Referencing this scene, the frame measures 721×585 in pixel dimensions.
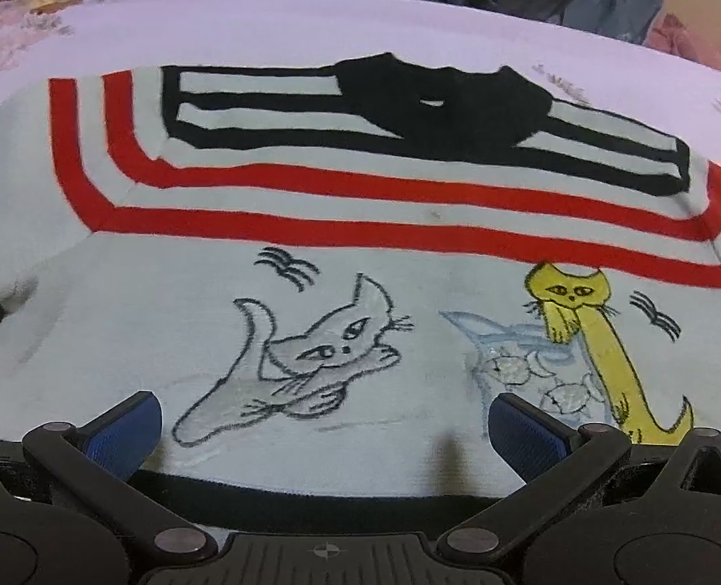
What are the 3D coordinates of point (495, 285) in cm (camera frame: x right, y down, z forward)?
(6.3, -0.3, 22.7)

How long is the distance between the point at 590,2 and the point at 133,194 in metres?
1.43

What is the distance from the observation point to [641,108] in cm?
35.9

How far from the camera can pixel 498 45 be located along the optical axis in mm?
392

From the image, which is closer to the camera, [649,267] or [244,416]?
[244,416]

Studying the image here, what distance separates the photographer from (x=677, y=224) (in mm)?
268

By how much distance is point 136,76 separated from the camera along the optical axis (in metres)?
0.29

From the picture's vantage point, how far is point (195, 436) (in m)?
0.17

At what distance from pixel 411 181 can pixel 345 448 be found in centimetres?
15.1

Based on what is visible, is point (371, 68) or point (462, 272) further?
point (371, 68)

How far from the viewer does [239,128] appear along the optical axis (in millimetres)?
280

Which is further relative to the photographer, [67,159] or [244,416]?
[67,159]

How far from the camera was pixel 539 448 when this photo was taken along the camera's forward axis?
11.0cm

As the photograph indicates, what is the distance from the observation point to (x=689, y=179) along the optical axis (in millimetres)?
295

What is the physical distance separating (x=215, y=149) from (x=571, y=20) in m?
1.36

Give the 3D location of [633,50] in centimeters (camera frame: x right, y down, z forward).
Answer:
(30.2, -25.9, 43.8)

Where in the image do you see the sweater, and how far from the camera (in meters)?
[394,282], 0.224 meters

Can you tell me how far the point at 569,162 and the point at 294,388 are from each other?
0.23 m
